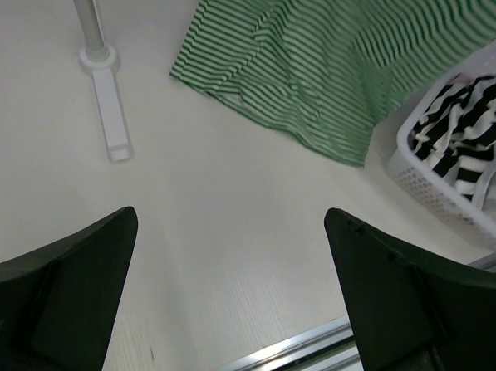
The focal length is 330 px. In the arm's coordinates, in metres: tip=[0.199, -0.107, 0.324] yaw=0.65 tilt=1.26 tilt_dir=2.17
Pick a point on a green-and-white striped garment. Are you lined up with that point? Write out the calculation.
Green-and-white striped garment: pixel (401, 31)
Spot straight below the gripper: (199, 277)
Gap right in the image ≈ 0.226 m
Gap up in the image ≈ 0.281 m
Image right, in the arm's axes = (cos(yaw), sin(yaw)) = (cos(0.65), sin(0.65)) = (0.796, 0.605)
Image up, in the arm's axes = (-sin(yaw), cos(yaw)) = (-0.605, 0.796)
Move = gap right * image right + gap up * image up = 0.226 * (0.796, 0.605) + 0.281 * (-0.605, 0.796) = (0.010, 0.360) m
Target = tip + move = (0.199, -0.107) + (0.010, 0.360) = (0.209, 0.253) m
Length of the move = sqrt(0.010^2 + 0.360^2) = 0.360 m
Lined up (within 0.02 m)? 0.360 >= 0.02, so no
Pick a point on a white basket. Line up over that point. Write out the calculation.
White basket: pixel (413, 175)
Spot straight below the gripper: (199, 277)
Gap right in the image ≈ 0.304 m
Gap up in the image ≈ 0.143 m
Image right, in the arm's axes = (cos(yaw), sin(yaw)) = (cos(0.65), sin(0.65)) = (0.796, 0.605)
Image up, in the arm's axes = (-sin(yaw), cos(yaw)) = (-0.605, 0.796)
Move = gap right * image right + gap up * image up = 0.304 * (0.796, 0.605) + 0.143 * (-0.605, 0.796) = (0.155, 0.298) m
Target = tip + move = (0.199, -0.107) + (0.155, 0.298) = (0.354, 0.191) m
Length of the move = sqrt(0.155^2 + 0.298^2) = 0.336 m
Lined up to begin with (within 0.02 m)? 0.336 >= 0.02, so no
